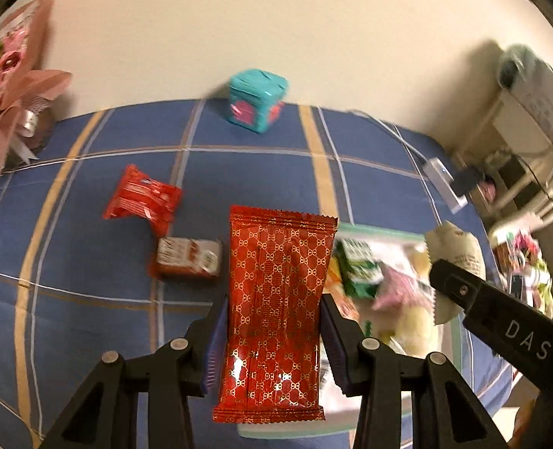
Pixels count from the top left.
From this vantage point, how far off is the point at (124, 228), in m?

I'd say 0.252 m.

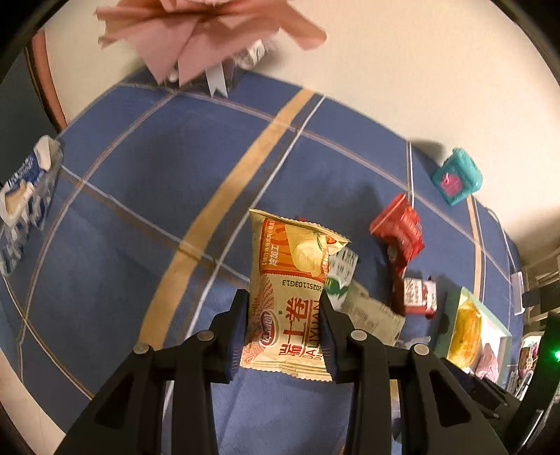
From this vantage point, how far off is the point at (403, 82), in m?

I'd say 0.265 m.

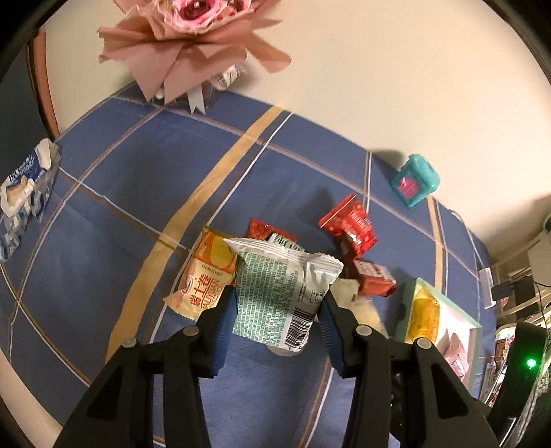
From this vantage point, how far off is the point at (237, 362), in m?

I'd say 0.189 m.

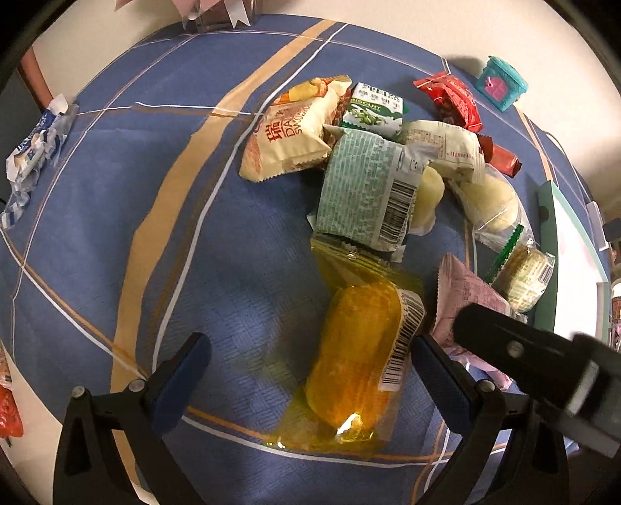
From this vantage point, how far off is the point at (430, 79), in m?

I'd say 0.167 m.

